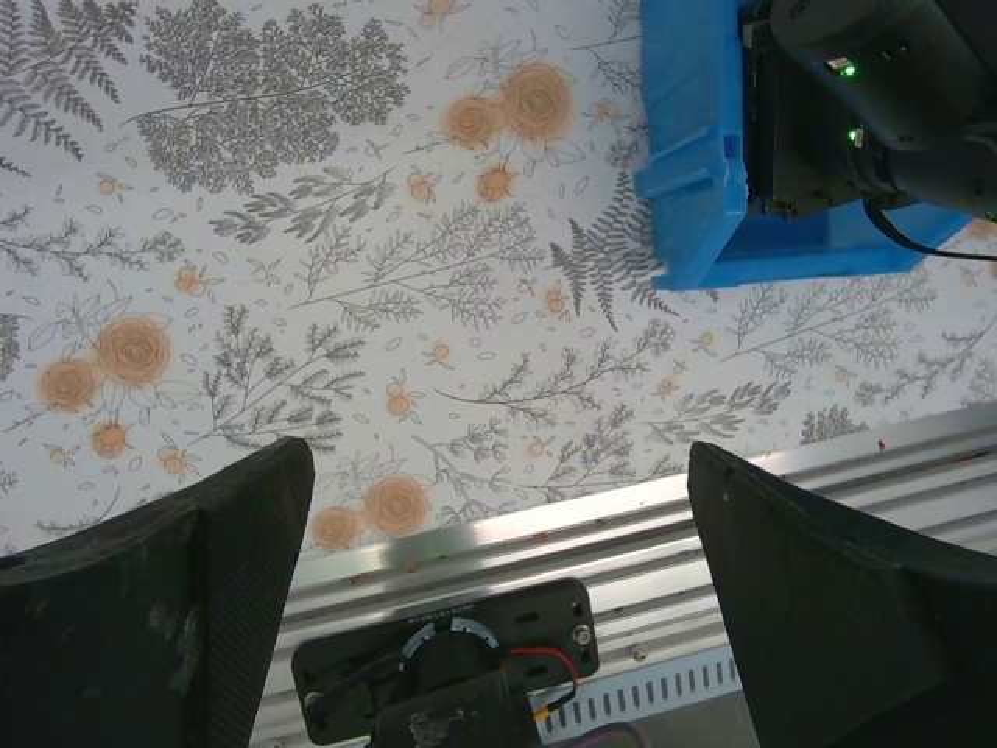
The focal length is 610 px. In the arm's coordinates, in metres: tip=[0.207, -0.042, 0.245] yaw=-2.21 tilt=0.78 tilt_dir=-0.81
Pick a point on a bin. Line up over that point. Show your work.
Bin: pixel (694, 172)
Spot straight below the gripper: (441, 366)
Error right in the picture ≈ 0.120 m
Error up in the picture ≈ 0.102 m
Picture right, in the arm's axes = (cos(yaw), sin(yaw)) = (cos(-2.21), sin(-2.21)) = (-0.597, -0.803)
Picture up, in the arm's axes = (-sin(yaw), cos(yaw)) = (0.803, -0.597)
Move = error right · picture right + error up · picture up = 0.120 · (-0.597, -0.803) + 0.102 · (0.803, -0.597) = (0.010, -0.157) m
Goal = tip + move = (0.207, -0.042) + (0.010, -0.157) = (0.217, -0.199) m
Distance to move = √(0.010² + (-0.157)²) = 0.157 m
Already lined up (within 0.02 m)? 0.157 ≥ 0.02, so no
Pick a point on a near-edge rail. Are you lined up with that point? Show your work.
Near-edge rail: pixel (623, 530)
Spot straight below the gripper: (441, 366)
Error right in the picture ≈ 0.126 m
Error up in the picture ≈ -0.117 m
Picture right, in the arm's axes = (cos(yaw), sin(yaw)) = (cos(-2.21), sin(-2.21)) = (-0.597, -0.803)
Picture up, in the arm's axes = (-sin(yaw), cos(yaw)) = (0.803, -0.597)
Move = error right · picture right + error up · picture up = 0.126 · (-0.597, -0.803) + (-0.117) · (0.803, -0.597) = (-0.169, -0.031) m
Goal = tip + move = (0.207, -0.042) + (-0.169, -0.031) = (0.038, -0.073) m
Distance to move = √((-0.169)² + (-0.031)²) = 0.172 m
Lined up (within 0.02 m)? 0.172 ≥ 0.02, so no
